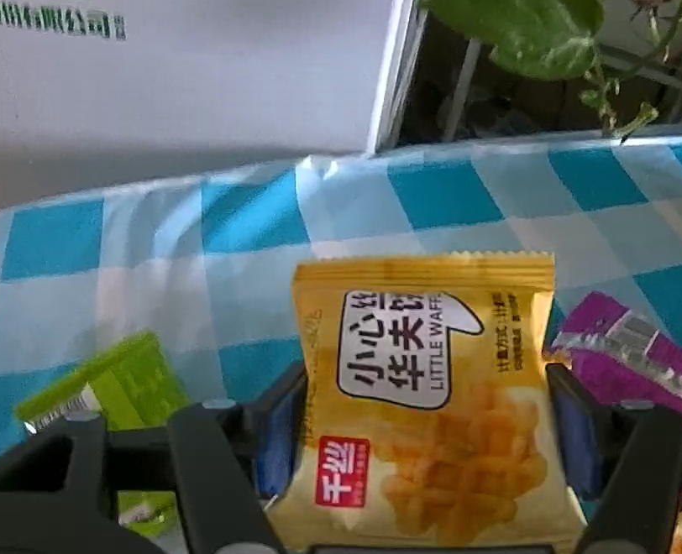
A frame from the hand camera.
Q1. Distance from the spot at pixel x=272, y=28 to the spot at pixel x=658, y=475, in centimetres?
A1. 29.5 cm

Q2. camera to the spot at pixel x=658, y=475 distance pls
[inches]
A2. 2.8 in

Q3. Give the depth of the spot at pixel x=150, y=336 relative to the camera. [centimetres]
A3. 26.3 cm

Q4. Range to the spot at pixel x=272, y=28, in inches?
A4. 12.2 in

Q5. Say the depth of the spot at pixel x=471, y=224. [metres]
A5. 0.341 m

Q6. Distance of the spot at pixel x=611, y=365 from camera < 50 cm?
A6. Yes

